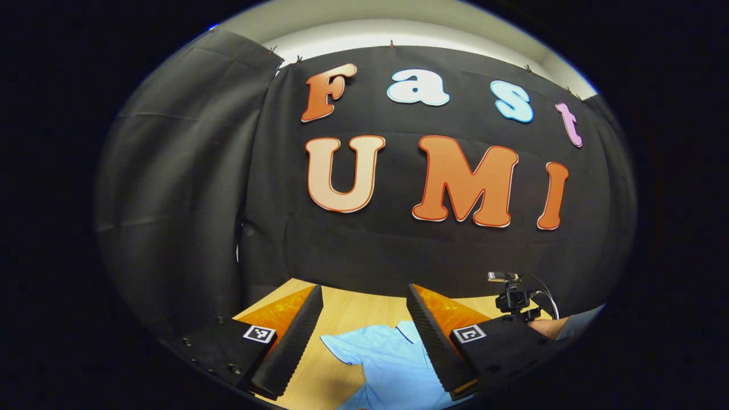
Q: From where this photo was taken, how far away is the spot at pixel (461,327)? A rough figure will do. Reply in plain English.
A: About 7 cm from the camera.
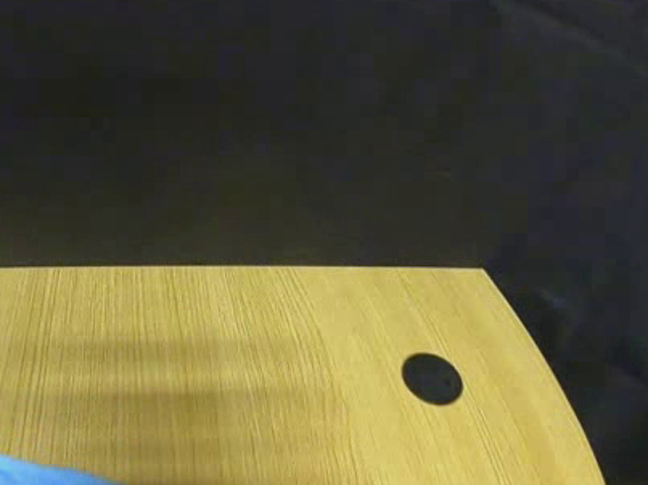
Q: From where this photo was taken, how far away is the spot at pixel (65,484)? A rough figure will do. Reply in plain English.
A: About 22 cm from the camera.
